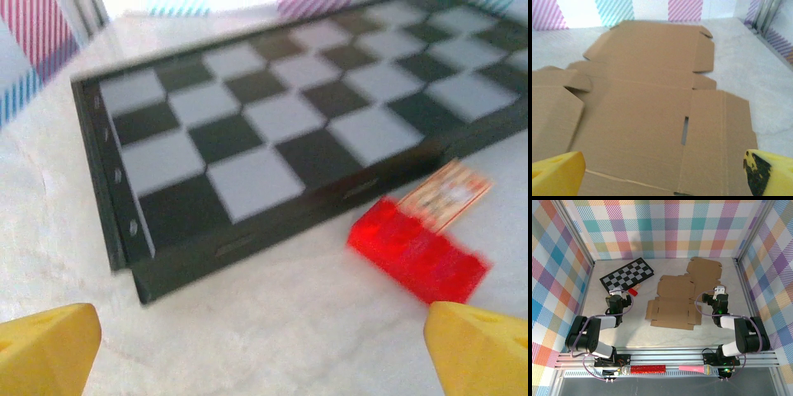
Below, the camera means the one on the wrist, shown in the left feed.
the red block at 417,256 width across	3.1 centimetres
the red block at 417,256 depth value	16.3 centimetres
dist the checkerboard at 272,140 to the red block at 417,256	10.0 centimetres
